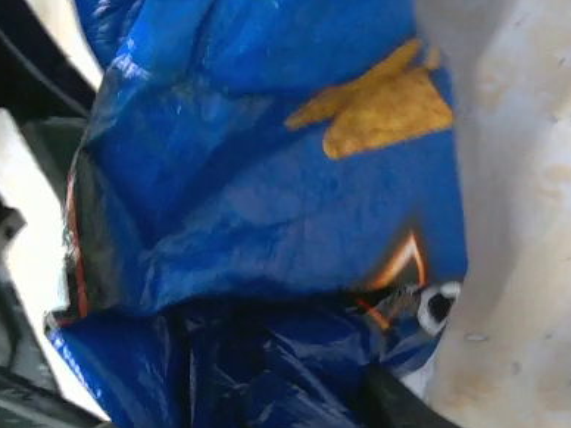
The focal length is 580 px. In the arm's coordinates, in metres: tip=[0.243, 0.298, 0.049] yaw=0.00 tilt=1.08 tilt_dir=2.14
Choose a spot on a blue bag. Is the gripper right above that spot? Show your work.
Blue bag: at (267, 241)
Where the gripper would land: (372, 361)
Gap right in the picture: about 0.026 m, ignoring height (the point only appears left of the landing spot because of the viewpoint)
Gap up in the picture: about 0.032 m
Picture right, in the arm's axes = (cos(yaw), sin(yaw)) = (cos(0.00), sin(0.00)) = (1.000, 0.000)
Picture up, in the arm's axes = (-sin(yaw), cos(yaw)) = (0.000, 1.000)
Move = gap right * picture right + gap up * picture up = 0.026 * (1.000, 0.000) + 0.032 * (0.000, 1.000) = (0.026, 0.032) m
Goal = tip + move = (0.243, 0.298) + (0.026, 0.032) = (0.269, 0.330) m
Length of the move = sqrt(0.026^2 + 0.032^2) = 0.041 m
Lined up (within 0.02 m)? 0.041 >= 0.02, so no
